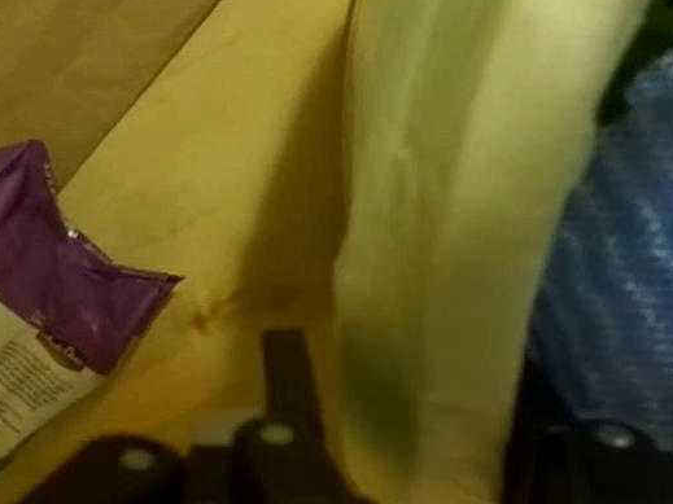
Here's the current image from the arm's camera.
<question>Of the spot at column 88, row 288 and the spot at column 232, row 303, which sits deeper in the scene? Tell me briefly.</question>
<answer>The more distant is the spot at column 232, row 303.</answer>
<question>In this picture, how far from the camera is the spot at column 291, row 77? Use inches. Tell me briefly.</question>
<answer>Maybe 13.0 inches.</answer>
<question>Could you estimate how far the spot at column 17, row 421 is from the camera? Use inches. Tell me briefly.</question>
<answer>The depth is 11.8 inches.</answer>
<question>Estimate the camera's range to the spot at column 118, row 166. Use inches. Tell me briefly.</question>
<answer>I'd estimate 12.9 inches.</answer>
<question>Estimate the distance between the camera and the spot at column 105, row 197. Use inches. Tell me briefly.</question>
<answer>The depth is 13.0 inches.</answer>
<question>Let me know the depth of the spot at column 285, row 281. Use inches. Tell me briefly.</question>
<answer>Its depth is about 14.1 inches.</answer>
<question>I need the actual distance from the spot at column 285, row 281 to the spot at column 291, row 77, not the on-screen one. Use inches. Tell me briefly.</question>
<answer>~3.0 inches</answer>
